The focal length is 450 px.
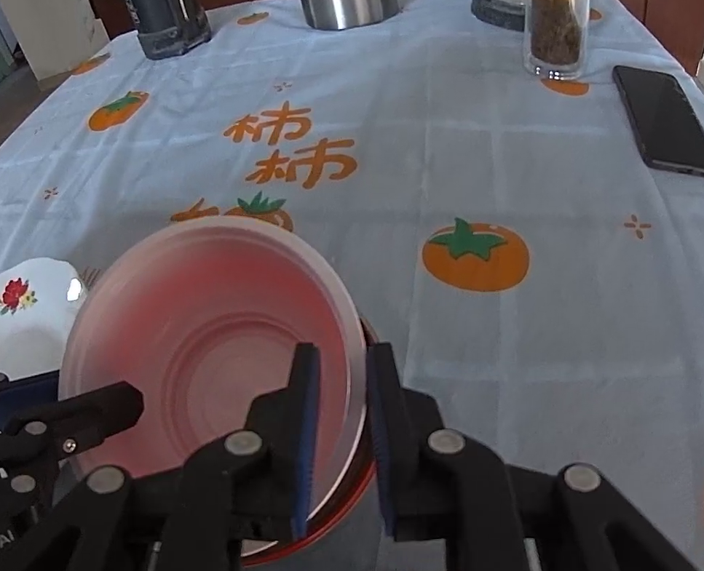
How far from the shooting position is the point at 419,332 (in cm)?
23.1

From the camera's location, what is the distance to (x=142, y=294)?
0.16m

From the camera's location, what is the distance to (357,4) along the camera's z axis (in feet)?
1.56

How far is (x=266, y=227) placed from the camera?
15.5 centimetres

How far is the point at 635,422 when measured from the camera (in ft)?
0.58

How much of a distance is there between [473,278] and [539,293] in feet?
0.13

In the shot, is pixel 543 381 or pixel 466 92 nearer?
pixel 543 381

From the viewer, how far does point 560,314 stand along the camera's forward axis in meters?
0.22

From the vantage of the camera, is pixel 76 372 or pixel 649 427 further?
pixel 649 427

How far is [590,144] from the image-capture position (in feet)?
0.98

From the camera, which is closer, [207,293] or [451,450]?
[451,450]

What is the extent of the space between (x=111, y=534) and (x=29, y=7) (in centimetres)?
424.8

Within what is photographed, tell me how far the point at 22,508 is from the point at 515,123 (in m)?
0.38

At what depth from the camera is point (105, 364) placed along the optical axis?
155mm

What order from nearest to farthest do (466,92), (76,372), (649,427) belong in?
(76,372), (649,427), (466,92)

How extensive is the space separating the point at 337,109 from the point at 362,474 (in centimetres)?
33.0

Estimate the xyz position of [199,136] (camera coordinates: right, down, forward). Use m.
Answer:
(-0.146, -0.141, 0.390)

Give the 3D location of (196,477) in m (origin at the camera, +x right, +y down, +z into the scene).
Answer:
(-0.026, 0.033, 0.068)

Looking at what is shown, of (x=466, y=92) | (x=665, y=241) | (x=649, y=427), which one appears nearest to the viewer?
(x=649, y=427)

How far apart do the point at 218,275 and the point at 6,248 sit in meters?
0.34

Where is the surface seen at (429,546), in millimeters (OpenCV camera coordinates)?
(34, 112, 165)

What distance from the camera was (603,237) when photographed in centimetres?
24.5

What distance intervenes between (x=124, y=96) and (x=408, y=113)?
40.0cm
